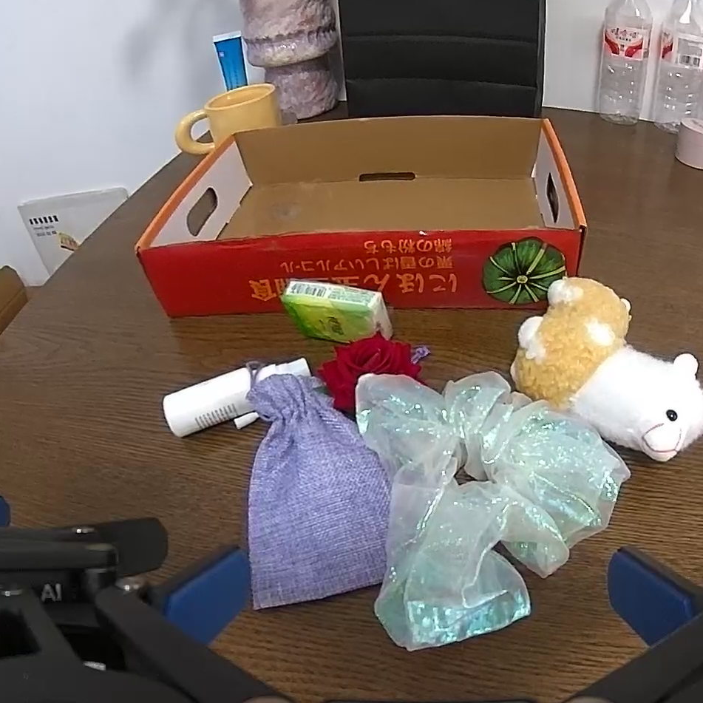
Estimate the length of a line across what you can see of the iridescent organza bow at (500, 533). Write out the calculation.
Actual span ≈ 12.9 cm
Edges: (486, 372), (509, 625)
Span in pixels = √((509 - 486)² + (625 - 372)²) = 254 px
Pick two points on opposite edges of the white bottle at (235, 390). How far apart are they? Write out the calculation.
Actual span ≈ 3.5 cm
Edges: (229, 372), (248, 423)
Span in pixels = √((248 - 229)² + (423 - 372)²) = 54 px
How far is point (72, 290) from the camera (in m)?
0.470
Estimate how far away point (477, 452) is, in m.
0.271
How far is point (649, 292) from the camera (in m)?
0.413
